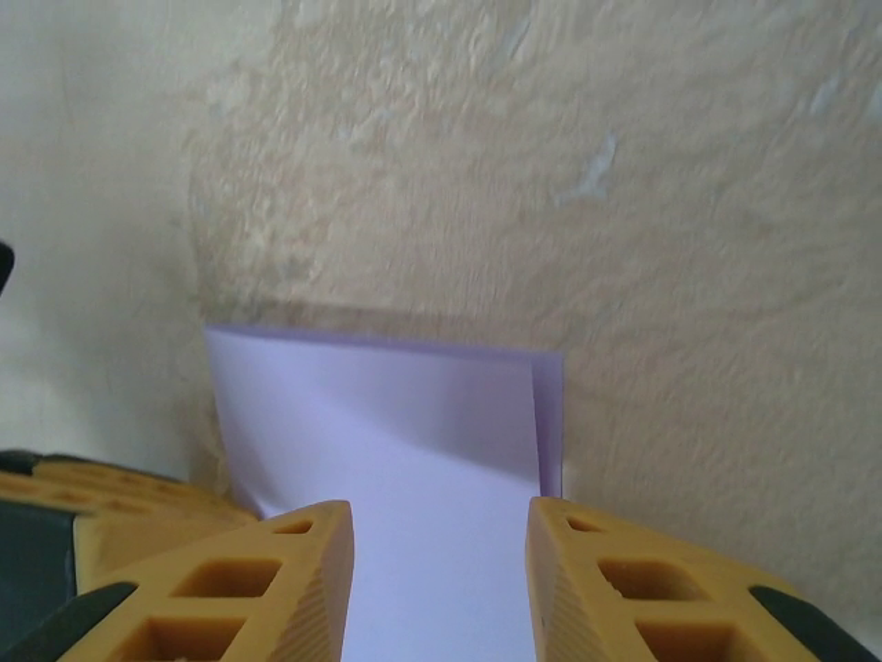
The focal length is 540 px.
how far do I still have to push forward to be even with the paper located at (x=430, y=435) Something like 0.019 m.
